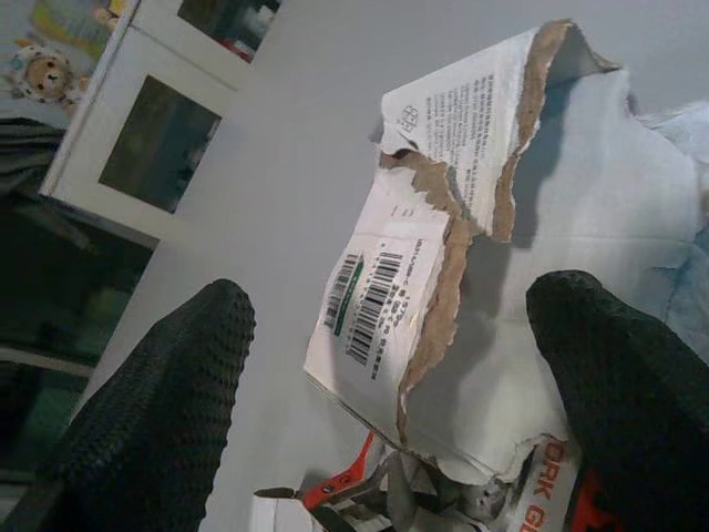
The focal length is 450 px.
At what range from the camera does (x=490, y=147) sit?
10.9cm

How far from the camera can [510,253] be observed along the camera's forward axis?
0.120 m

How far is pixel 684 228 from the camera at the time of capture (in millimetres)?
88

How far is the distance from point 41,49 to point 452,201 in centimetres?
126.3

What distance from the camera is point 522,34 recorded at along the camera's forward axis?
0.107 metres

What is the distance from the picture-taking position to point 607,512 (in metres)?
0.079

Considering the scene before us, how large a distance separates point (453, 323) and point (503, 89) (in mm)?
60

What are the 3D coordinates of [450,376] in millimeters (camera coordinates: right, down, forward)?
(24, 28, 113)

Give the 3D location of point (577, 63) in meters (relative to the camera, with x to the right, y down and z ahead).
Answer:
(0.054, -0.050, 0.109)

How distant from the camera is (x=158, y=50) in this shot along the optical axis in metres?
0.863

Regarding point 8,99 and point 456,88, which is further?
point 8,99

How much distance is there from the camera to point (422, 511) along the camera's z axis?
4.22 inches

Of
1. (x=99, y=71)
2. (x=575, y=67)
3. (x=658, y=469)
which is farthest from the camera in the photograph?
(x=99, y=71)

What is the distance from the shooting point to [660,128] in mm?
98

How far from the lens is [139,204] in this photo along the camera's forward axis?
3.036 feet

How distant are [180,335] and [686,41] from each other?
12.8 cm

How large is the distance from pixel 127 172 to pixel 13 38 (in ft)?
1.397

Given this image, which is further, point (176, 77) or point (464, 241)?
point (176, 77)

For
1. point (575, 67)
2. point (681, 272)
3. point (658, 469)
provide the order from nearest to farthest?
point (658, 469)
point (681, 272)
point (575, 67)

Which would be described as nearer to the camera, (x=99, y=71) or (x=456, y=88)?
(x=456, y=88)

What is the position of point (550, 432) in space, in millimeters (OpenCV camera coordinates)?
(39, 34, 91)

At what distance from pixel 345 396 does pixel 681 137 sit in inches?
3.95

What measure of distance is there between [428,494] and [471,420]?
0.022 meters
